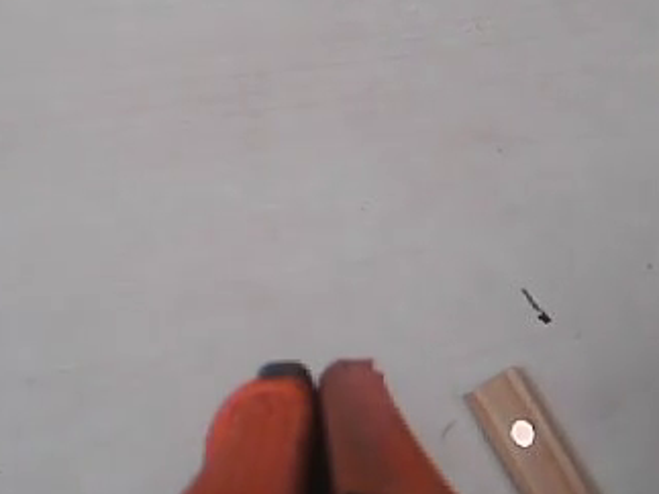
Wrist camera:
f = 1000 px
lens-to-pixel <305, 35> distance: 332 millimeters
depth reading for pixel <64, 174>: 305 millimeters
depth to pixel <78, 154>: 308 millimeters
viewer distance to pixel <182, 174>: 312 millimeters
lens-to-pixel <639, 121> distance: 348 millimeters
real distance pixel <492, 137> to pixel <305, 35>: 72 millimeters
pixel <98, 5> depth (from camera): 320 millimeters
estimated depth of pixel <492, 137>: 336 millimeters
